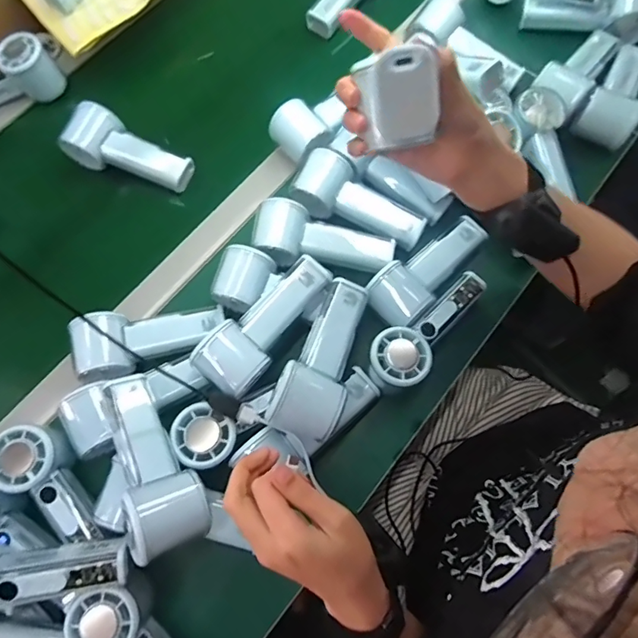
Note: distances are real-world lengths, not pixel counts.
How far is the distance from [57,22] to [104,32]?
0.068 metres

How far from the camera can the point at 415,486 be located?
0.591 meters

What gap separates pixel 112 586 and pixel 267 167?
0.452 meters

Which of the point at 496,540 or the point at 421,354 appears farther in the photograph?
the point at 421,354

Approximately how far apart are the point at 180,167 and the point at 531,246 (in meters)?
0.403

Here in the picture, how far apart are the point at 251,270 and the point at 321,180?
12.8 cm

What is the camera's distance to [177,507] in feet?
1.181

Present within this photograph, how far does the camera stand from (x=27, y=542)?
16.17 inches

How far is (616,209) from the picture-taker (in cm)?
77.1

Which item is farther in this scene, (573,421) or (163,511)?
(573,421)

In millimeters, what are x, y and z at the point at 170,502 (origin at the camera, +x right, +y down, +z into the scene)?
(-115, 142, 358)

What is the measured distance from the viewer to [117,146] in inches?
21.53

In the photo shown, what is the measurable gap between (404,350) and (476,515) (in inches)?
6.62

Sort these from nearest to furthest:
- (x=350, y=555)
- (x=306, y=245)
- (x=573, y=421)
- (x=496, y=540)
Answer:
(x=350, y=555)
(x=496, y=540)
(x=306, y=245)
(x=573, y=421)

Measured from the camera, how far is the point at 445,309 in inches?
18.20

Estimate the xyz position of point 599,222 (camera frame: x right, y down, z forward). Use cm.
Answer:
(25.3, -8.7, 41.8)

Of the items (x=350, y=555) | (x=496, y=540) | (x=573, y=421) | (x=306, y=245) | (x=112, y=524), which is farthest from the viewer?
(x=573, y=421)

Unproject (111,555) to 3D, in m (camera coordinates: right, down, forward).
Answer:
(-0.166, 0.189, 0.370)

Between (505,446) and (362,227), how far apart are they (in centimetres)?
29.9

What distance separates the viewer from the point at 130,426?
0.399 meters

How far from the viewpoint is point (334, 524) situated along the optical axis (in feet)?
1.018

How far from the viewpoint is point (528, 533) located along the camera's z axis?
1.032ft
